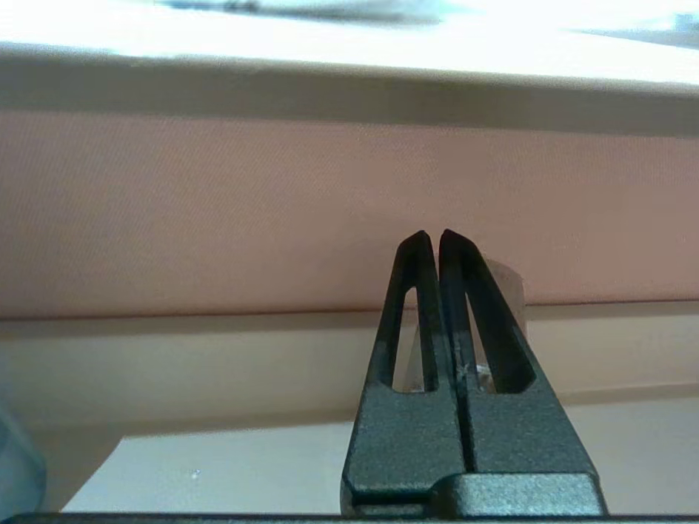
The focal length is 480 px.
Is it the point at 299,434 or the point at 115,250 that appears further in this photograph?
the point at 299,434

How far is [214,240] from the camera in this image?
0.857ft

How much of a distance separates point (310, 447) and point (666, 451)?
0.23 m

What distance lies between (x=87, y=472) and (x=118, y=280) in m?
0.13

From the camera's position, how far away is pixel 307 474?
0.31 m

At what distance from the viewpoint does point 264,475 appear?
312mm

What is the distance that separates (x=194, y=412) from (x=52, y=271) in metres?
0.13

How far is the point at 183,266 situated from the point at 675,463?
12.75 inches

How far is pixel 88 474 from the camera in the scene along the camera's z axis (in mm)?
304

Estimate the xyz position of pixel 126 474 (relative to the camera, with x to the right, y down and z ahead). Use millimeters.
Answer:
(-141, 135, 311)

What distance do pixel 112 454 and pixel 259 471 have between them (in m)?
0.09

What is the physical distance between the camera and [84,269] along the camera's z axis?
269 millimetres

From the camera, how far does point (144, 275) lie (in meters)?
0.28

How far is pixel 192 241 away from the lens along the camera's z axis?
0.26 m

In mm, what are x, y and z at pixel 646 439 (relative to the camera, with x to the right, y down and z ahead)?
(192, 115, 288)

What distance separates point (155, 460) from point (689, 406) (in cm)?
36.3

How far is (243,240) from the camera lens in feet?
0.86

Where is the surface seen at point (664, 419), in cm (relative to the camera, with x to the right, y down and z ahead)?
(21.3, 10.6, 30.0)

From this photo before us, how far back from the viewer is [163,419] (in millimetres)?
328
